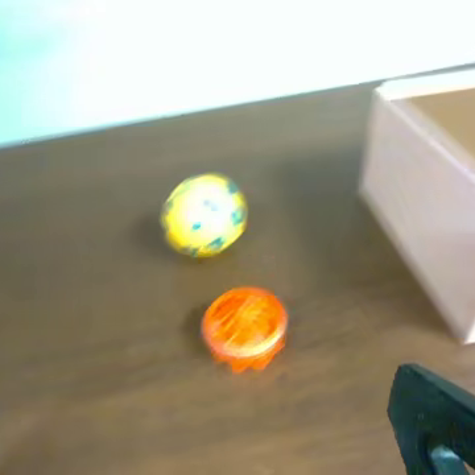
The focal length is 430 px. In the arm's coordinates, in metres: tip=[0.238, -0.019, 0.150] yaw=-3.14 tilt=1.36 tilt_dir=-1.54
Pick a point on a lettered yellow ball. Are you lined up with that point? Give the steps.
Lettered yellow ball: pixel (203, 215)
Where the gripper would land, going straight down: below the picture
Offset right in the picture ~ -0.004 m
Offset up in the picture ~ 0.213 m
Picture right, in the arm's axes = (cos(yaw), sin(yaw)) = (cos(-3.14), sin(-3.14)) = (-1.000, -0.002)
Picture up, in the arm's axes = (-sin(yaw), cos(yaw)) = (0.002, -1.000)
Move = offset right * picture right + offset up * picture up = -0.004 * (-1.000, -0.002) + 0.213 * (0.002, -1.000) = (0.004, -0.213) m
New position = tip + move = (0.238, -0.019) + (0.004, -0.213) = (0.242, -0.232) m
Length of the move = sqrt(0.004**2 + (-0.213)**2) = 0.213 m
Lined up (within 0.02 m)? 0.213 >= 0.02, so no
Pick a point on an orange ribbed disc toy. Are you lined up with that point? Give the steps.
Orange ribbed disc toy: pixel (244, 322)
Where the gripper would land, going straight down: below the picture
Offset right in the picture ~ 0.019 m
Offset up in the picture ~ 0.129 m
Picture right, in the arm's axes = (cos(yaw), sin(yaw)) = (cos(-3.14), sin(-3.14)) = (-1.000, -0.002)
Picture up, in the arm's axes = (-sin(yaw), cos(yaw)) = (0.002, -1.000)
Move = offset right * picture right + offset up * picture up = 0.019 * (-1.000, -0.002) + 0.129 * (0.002, -1.000) = (-0.019, -0.129) m
New position = tip + move = (0.238, -0.019) + (-0.019, -0.129) = (0.219, -0.148) m
Length of the move = sqrt((-0.019)**2 + (-0.129)**2) = 0.130 m
Lined up (within 0.02 m)? 0.130 >= 0.02, so no
